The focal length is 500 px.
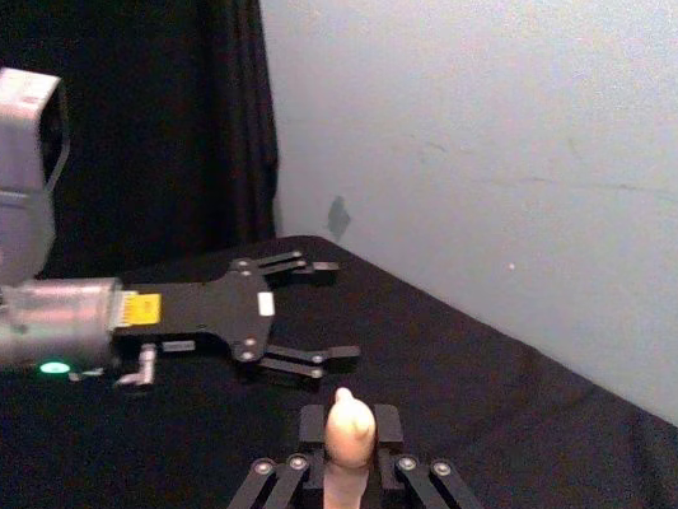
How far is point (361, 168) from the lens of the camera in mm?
707

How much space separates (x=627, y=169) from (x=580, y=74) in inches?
3.41

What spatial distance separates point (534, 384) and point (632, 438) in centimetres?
8.6

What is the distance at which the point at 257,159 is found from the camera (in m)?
0.913

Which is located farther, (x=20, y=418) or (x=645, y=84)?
(x=20, y=418)

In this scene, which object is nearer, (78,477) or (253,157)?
(78,477)

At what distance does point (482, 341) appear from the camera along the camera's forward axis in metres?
0.521

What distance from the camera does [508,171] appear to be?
49.5cm

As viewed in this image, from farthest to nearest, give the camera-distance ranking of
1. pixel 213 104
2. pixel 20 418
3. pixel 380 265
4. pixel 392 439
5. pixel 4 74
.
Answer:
pixel 213 104 > pixel 380 265 > pixel 20 418 > pixel 4 74 > pixel 392 439

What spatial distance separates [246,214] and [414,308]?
0.454m

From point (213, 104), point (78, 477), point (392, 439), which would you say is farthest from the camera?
point (213, 104)

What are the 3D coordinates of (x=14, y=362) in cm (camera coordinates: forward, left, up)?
(28.0, 18.7, -6.2)

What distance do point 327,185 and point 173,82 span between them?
1.060ft

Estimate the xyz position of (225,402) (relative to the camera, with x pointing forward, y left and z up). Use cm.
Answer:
(44.8, 10.3, -13.4)

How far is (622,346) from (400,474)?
377 mm

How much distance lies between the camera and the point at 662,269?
15.35 inches

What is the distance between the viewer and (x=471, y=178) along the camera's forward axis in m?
0.538

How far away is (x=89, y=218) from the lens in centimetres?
83.2

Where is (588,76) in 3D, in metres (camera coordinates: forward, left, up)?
(0.406, -0.200, 0.142)

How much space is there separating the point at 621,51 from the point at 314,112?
47.6 cm

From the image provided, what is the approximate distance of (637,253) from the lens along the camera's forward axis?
403 millimetres

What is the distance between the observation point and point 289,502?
0.119 metres

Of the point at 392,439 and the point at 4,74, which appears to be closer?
the point at 392,439
